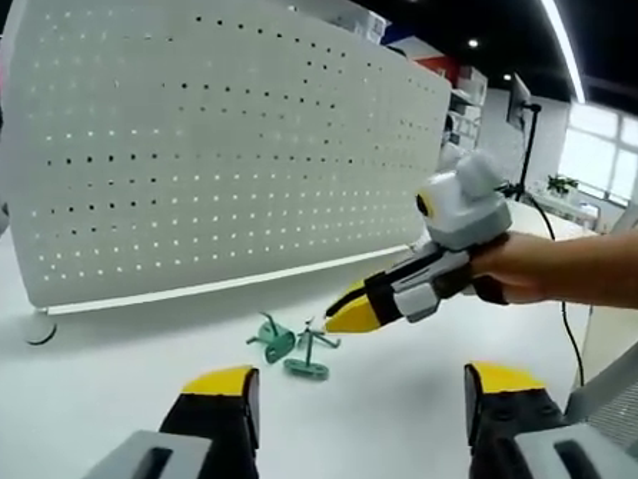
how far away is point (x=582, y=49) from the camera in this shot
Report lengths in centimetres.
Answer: 215 cm.
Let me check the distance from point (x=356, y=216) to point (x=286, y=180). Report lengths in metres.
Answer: 0.16 m.
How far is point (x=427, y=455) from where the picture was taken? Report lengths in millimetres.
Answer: 192 mm.
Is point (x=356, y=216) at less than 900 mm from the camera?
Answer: Yes.
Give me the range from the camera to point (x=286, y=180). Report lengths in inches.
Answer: 16 in.
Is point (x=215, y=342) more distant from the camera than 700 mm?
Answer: No.
